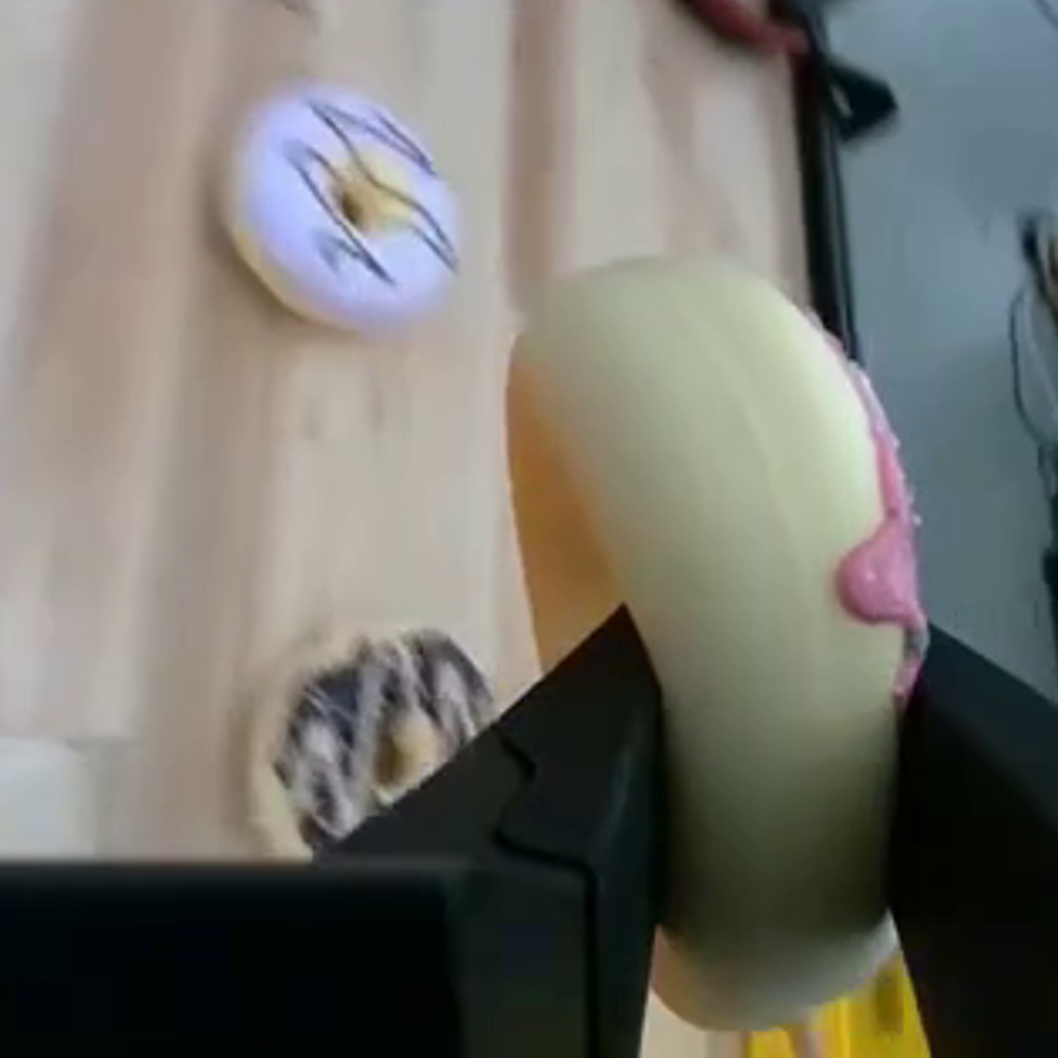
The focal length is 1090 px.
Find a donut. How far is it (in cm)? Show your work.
Pixel: (337, 199)
Edges: (250, 120), (435, 306)
Size in pixels = sqrt((435 - 250)^2 + (306 - 120)^2) = 262 px
Real size ≈ 8.3 cm
Depth = focal length * real size / size in pixels = 1090 * 8.3 / 262 = 34.5 cm
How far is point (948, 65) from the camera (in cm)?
325.4
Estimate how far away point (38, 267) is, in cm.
31.1
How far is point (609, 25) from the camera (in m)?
0.552
